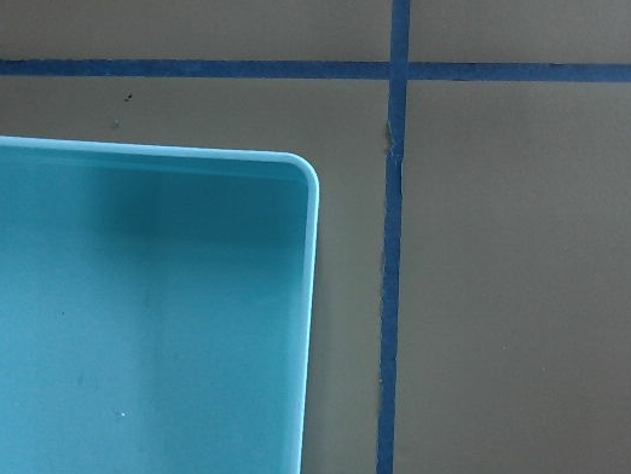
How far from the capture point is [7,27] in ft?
1.11

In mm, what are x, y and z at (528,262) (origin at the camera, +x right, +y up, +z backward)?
(125, -15, -326)

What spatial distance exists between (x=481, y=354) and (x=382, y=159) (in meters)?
0.13

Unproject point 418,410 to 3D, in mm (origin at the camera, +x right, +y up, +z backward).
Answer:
(63, -105, -339)

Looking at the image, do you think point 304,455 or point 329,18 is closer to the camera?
point 329,18

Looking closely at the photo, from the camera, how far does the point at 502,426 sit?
0.34m

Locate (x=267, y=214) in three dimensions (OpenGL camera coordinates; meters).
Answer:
(-0.029, 0.013, -0.334)

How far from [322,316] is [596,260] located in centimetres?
16.4

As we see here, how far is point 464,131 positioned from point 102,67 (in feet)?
0.72

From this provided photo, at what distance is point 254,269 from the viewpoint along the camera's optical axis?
13.31 inches

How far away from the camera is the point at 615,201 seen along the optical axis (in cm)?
31.8

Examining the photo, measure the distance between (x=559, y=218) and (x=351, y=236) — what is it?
0.12 metres

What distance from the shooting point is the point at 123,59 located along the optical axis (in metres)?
0.34

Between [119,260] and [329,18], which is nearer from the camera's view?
[329,18]

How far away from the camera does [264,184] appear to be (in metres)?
0.33

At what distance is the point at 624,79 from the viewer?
1.022 feet

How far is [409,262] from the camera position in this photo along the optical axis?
332 mm

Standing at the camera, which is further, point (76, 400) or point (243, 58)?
point (76, 400)

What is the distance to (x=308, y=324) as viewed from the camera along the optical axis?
33.9 centimetres

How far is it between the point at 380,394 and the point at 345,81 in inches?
7.42
